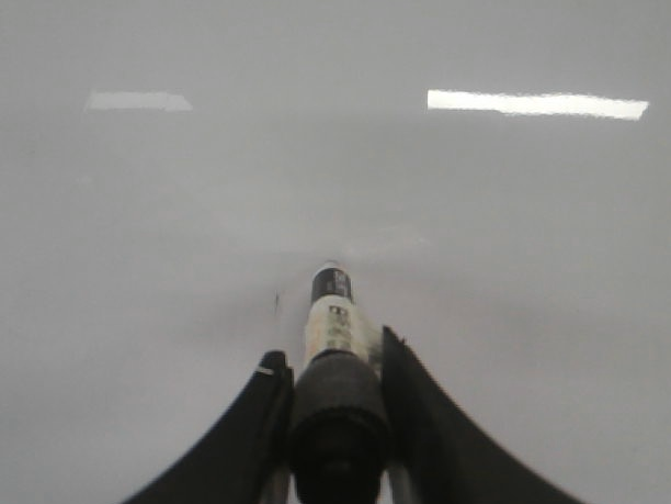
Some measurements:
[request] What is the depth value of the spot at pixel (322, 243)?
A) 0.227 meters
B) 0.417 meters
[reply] A
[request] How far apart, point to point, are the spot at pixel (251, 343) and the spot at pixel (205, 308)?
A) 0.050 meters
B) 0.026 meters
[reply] B
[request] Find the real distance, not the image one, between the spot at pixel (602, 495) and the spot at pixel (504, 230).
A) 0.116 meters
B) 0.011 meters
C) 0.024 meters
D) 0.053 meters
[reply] A
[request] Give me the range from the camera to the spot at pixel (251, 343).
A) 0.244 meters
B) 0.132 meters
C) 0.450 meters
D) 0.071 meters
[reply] A
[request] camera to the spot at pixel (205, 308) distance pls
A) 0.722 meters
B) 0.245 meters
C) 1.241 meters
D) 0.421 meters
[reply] B
